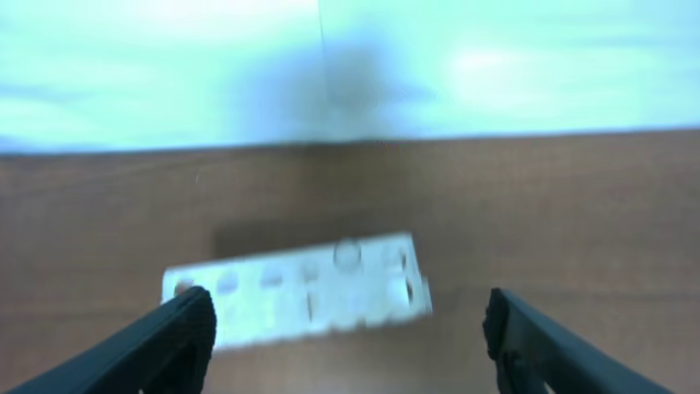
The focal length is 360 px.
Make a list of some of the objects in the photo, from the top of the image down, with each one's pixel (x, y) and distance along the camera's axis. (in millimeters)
- light blue sheet: [77, 76], 294 mm
- white plastic board: [343, 285], 245 mm

